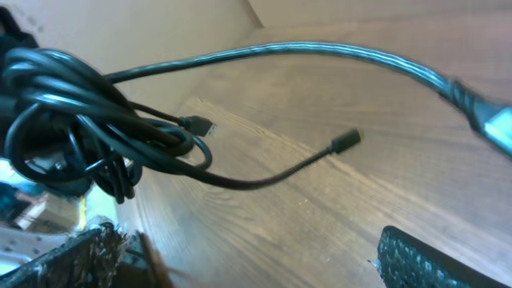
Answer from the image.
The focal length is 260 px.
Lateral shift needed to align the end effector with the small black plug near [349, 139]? In the left-right direction, the small black plug near [349, 139] is displaced from the claw by 161 mm right.
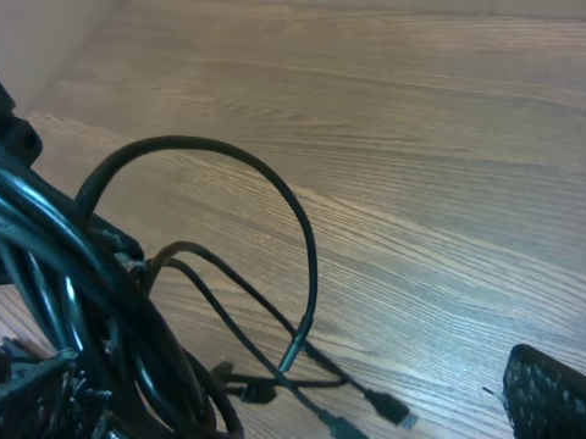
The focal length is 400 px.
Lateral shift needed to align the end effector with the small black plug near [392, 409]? In the left-right direction, the small black plug near [392, 409] is displaced from the claw by 78 mm right.
